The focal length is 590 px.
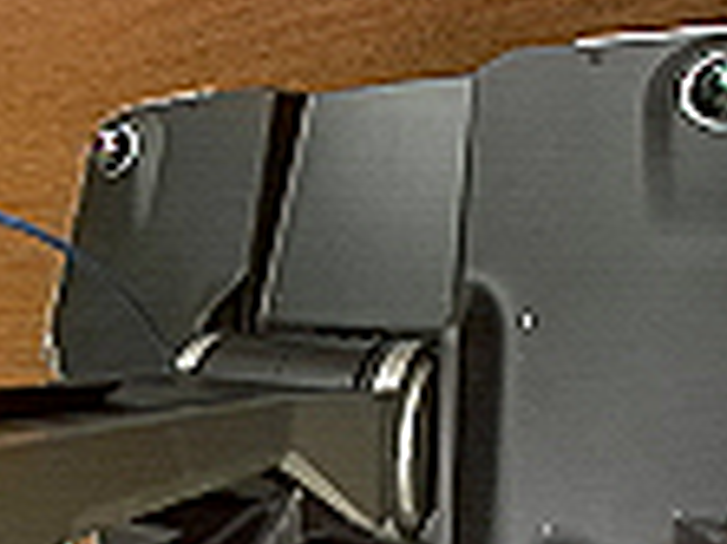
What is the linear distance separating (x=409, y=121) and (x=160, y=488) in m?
0.404

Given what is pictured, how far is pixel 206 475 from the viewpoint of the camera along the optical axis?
224mm

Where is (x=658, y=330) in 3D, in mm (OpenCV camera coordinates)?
(199, 40, 390)

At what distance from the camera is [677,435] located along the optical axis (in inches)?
14.85

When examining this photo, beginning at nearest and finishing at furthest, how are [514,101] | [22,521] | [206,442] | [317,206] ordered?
[22,521]
[206,442]
[514,101]
[317,206]

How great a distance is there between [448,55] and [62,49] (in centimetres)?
69.7

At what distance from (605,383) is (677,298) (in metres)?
0.075

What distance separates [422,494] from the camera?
35.7 centimetres

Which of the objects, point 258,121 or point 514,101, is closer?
point 514,101

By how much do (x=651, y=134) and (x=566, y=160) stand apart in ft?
0.197

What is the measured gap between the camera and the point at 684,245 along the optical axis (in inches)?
15.38

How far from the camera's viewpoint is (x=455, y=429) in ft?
1.323

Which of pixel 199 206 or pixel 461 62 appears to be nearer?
pixel 199 206

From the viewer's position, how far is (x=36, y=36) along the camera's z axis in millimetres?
1063

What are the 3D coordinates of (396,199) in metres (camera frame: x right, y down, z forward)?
(0.029, -0.063, 0.514)

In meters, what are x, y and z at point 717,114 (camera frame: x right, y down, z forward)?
(0.240, -0.107, 0.390)

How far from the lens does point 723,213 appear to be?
0.384 metres

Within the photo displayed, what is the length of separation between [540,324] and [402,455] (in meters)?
0.143

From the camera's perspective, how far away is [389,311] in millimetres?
485

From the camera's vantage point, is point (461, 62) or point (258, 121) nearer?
point (258, 121)

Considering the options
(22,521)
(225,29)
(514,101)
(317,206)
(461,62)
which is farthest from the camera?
(225,29)

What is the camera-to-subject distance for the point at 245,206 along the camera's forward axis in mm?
536

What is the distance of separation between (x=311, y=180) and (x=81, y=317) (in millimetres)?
264
